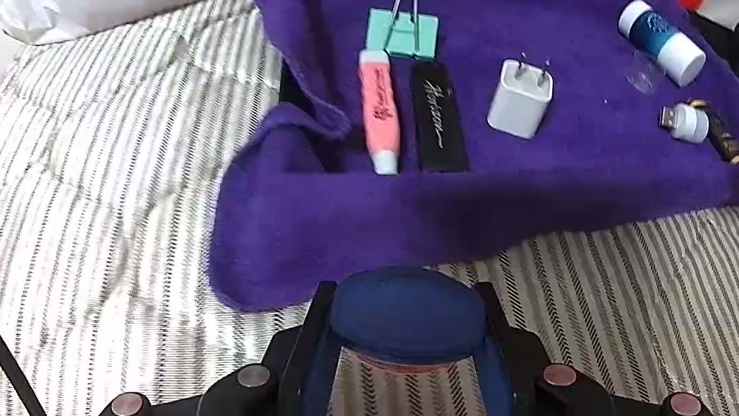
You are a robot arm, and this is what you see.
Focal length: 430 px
1. A point further along the ray from the white charger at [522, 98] past the brown tube lies on which side of the brown tube, left or right?
right
2. If a gripper meant to grasp the rightmost of the brown tube or the white charger in the image slipped onto the other one, which did it end up grasping?
the white charger
